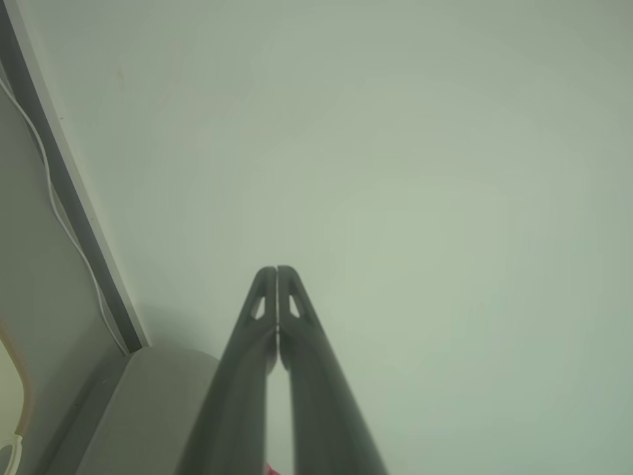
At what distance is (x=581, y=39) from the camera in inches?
20.00

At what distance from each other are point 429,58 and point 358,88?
11.6 cm

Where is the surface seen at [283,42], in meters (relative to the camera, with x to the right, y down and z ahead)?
(-0.051, -0.309, 0.502)

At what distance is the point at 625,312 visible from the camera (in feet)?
2.562

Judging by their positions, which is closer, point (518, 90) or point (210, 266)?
point (518, 90)

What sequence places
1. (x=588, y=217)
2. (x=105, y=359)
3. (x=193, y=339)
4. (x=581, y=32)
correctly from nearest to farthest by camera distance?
(x=581, y=32)
(x=588, y=217)
(x=105, y=359)
(x=193, y=339)

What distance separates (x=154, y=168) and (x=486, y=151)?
61.6 centimetres

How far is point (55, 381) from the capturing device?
1.918 ft

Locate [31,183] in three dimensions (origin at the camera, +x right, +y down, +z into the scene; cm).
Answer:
(-53.2, -10.1, 54.5)

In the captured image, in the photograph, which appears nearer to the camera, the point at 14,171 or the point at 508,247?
the point at 14,171

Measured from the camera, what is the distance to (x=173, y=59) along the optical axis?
508mm

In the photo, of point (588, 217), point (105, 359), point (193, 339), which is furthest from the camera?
point (193, 339)

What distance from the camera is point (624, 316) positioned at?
78.7 centimetres

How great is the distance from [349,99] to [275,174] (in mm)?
186

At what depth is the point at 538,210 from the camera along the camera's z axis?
2.167 feet

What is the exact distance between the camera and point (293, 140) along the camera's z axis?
0.586 metres

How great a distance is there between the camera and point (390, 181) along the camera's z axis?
2.068ft

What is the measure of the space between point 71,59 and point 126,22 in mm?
126

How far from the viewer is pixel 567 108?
562mm

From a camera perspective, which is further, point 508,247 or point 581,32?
point 508,247

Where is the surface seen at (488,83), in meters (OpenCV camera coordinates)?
(0.275, -0.247, 0.541)

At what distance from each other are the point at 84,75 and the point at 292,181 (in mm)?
416

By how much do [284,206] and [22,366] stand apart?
47.5cm
